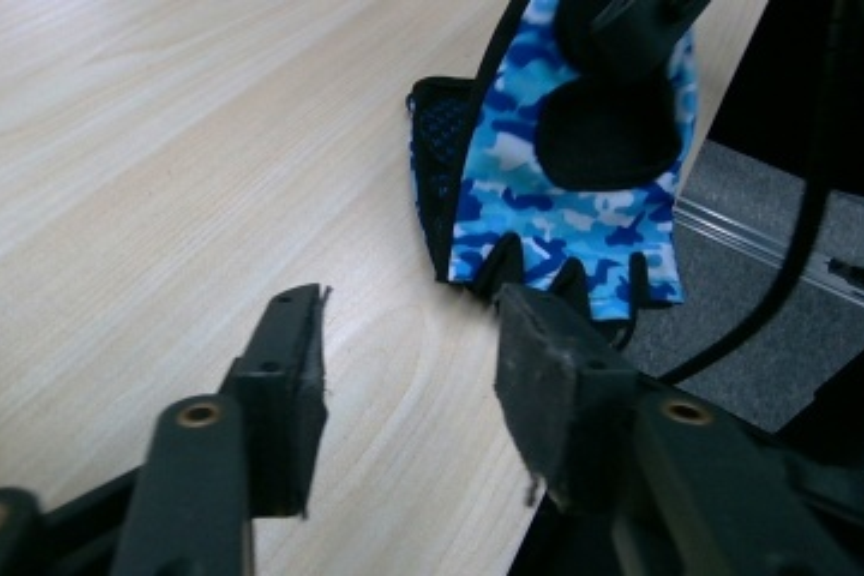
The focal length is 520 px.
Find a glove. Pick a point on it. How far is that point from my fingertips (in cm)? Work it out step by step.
Where the fingertips would meet: at (416, 322), depth ≈ 11.4 cm
Glove: at (550, 140), depth ≈ 16.8 cm
Forward = object depth - fingertip depth = 16.8 - 11.4 = 5.4 cm
Right of the fingertips ≈ 4.8 cm
Down from the fingertips ≈ -5.5 cm
Total distance = √(forward² + right² + down²) = √(5.4² + 4.8² + (-5.5)²) = 9.1 cm
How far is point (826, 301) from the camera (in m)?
1.05
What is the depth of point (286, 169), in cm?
21.6
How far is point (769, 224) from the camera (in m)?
1.11
